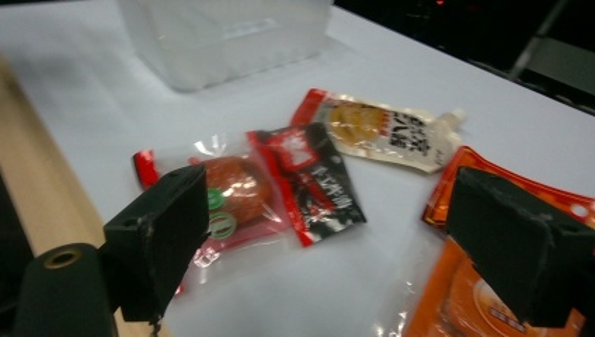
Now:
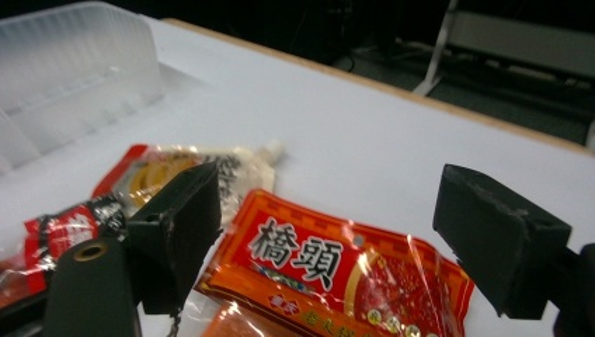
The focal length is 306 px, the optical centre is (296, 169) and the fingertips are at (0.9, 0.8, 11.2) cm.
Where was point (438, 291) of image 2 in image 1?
out of view
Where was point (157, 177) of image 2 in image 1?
[354, 118]
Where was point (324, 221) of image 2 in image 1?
[535, 187]
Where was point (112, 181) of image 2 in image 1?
[309, 115]
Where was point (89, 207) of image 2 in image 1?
[302, 131]
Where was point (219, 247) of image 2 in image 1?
[435, 191]
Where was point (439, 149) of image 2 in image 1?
out of view
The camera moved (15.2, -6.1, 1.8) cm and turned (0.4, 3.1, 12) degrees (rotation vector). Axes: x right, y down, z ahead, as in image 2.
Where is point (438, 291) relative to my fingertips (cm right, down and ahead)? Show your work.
In image 1: out of view, so can't triangulate
Depth by eye ~ 18.7 cm
Right of the camera ~ 8.8 cm
Down from the camera ~ 7.6 cm
From the fingertips = (right, down, depth) - fingertips = (8.8, 7.6, 18.7) - (0.9, 0.8, 11.2) = (7.9, 6.8, 7.5) cm
Between the fingers? no
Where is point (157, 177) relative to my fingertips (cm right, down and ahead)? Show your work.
In image 1: (354, 118)
Lens distortion: small
Corrected for the turn = (354, 118) rotated by (-0.4, -3.1, -12) degrees = (326, 111)
Disparity in x = 326 - 157 = 169 px
Pixels from centre = 326 - 296 = 30 px
Depth = (focal length * move right - pixels from centre * move ahead) / disparity = (306 * 15.2 - 30 * 1.8) / 169 = (4651.2 - 54) / 169 = 4597.2 / 169 = 27.2 cm
Right of the camera = (x - centre x) * depth / focal length = (157 - 296) * 27.2 / 306 = -12.4 cm
Down from the camera = (y - centre y) * depth / focal length = (177 - 169) * 27.2 / 306 = 0.7 cm
From the fingertips = (right, down, depth) - fingertips = (-12.4, 0.7, 27.2) - (0.9, 0.8, 11.2) = (-13.3, -0.1, 16.0) cm
Between the fingers? no
